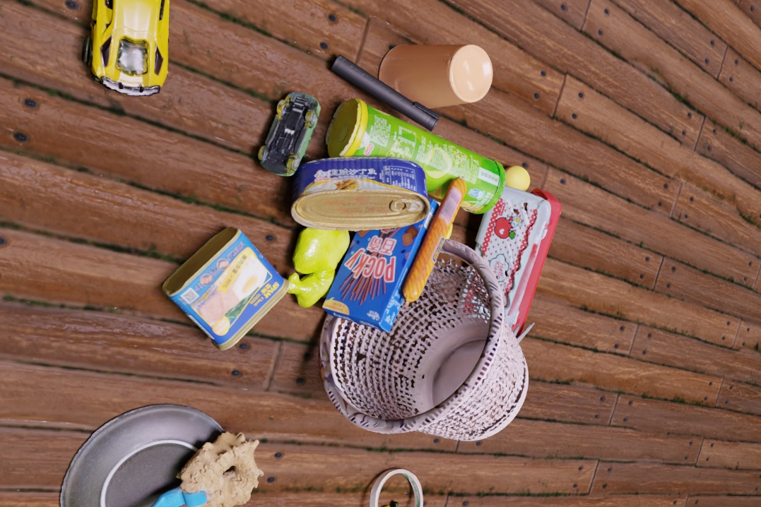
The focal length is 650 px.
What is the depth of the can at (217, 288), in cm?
67.1
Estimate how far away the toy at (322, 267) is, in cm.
73.6
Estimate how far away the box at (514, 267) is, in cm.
85.5
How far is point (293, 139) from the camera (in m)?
0.67
